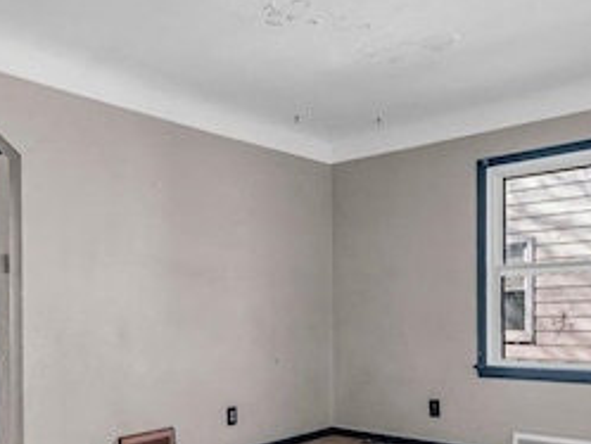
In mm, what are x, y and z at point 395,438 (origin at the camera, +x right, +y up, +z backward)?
(799, -1753, -5107)

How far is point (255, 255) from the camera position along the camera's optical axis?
5083 mm

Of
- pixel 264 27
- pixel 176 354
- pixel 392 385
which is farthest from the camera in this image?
pixel 392 385

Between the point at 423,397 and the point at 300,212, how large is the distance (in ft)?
5.92

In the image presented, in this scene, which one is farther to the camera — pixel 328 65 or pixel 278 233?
pixel 278 233

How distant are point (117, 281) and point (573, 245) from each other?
3.04 metres

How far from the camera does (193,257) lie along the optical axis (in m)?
4.60

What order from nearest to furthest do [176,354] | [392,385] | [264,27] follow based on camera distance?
[264,27] < [176,354] < [392,385]

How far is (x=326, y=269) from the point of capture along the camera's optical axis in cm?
570

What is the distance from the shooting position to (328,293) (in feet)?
18.7

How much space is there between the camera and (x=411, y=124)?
5347 millimetres

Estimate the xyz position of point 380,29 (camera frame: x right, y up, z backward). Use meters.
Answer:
(0.44, 0.98, -3.69)

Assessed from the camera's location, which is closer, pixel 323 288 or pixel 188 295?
pixel 188 295

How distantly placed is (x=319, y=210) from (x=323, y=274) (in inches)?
21.6

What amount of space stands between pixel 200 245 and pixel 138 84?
1133 mm

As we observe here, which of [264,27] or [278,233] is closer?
[264,27]

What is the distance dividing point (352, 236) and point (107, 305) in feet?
7.70

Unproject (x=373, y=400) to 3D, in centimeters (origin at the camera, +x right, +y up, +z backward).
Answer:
(64, -149, -529)

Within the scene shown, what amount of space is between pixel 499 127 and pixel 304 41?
5.87 feet

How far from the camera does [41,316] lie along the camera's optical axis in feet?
11.9

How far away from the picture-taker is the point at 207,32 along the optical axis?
145 inches

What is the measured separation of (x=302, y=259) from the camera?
5492 mm

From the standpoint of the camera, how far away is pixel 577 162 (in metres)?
4.57
